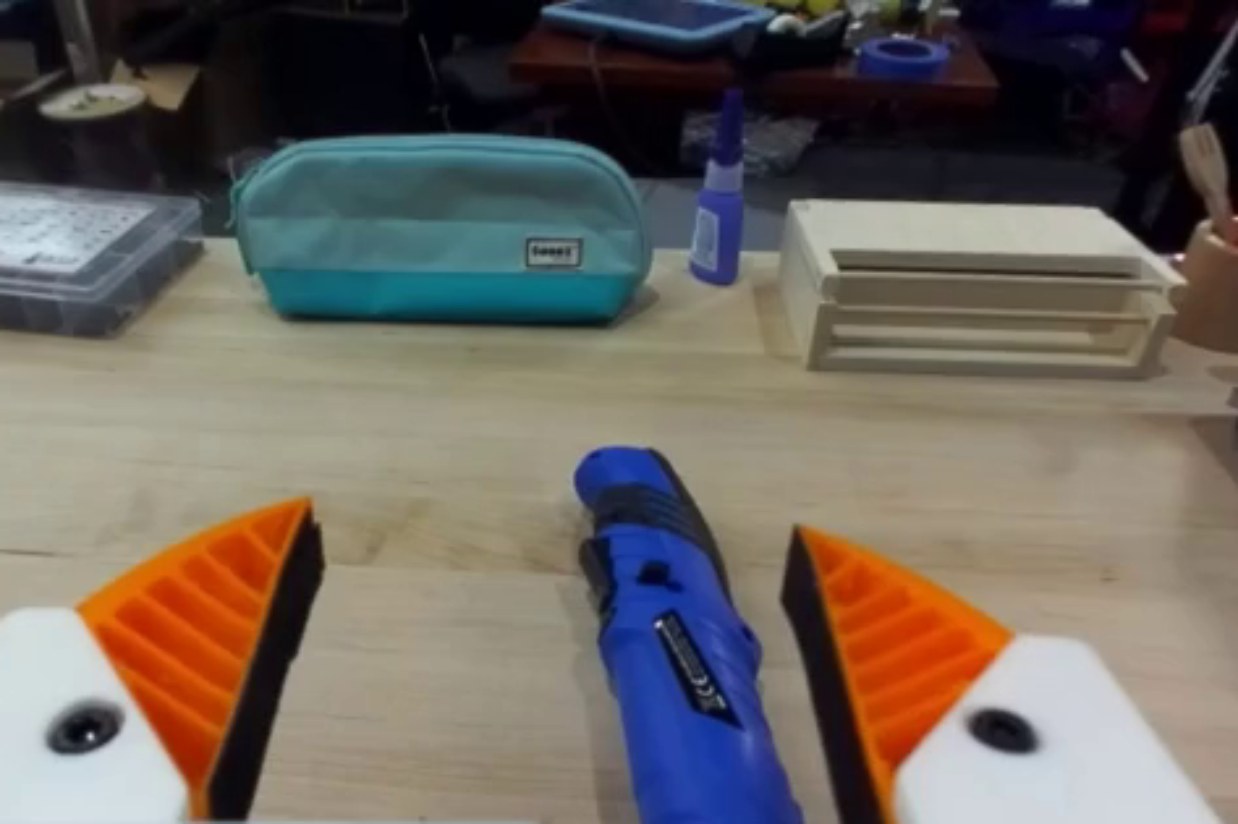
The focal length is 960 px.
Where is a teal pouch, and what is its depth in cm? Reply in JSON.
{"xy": [438, 234], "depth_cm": 55.7}
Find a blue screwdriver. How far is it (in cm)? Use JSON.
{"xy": [684, 665], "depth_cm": 31.1}
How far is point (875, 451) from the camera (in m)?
0.472
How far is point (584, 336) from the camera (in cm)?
56.0
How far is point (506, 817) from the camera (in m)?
0.314
